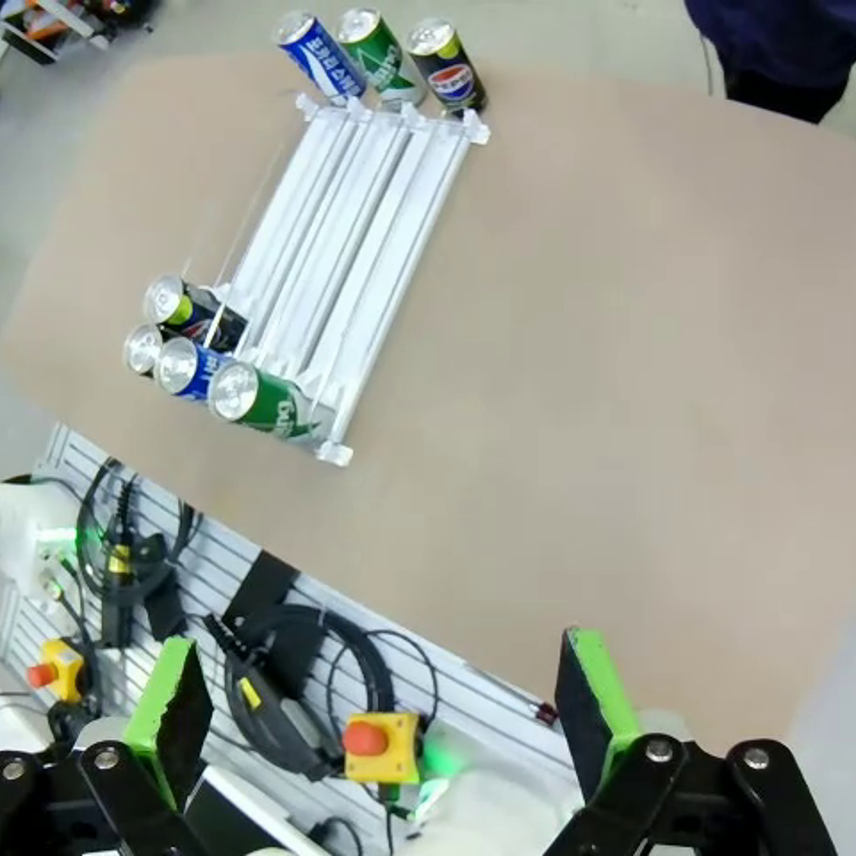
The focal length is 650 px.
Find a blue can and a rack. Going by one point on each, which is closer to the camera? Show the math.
Blue can: pixel (184, 370), depth ≈ 54.7 cm
Rack: pixel (327, 268), depth ≈ 66.7 cm
Depths: 54.7 < 66.7
Closer: blue can
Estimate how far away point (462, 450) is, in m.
0.583
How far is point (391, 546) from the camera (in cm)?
59.8
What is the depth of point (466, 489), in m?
0.577
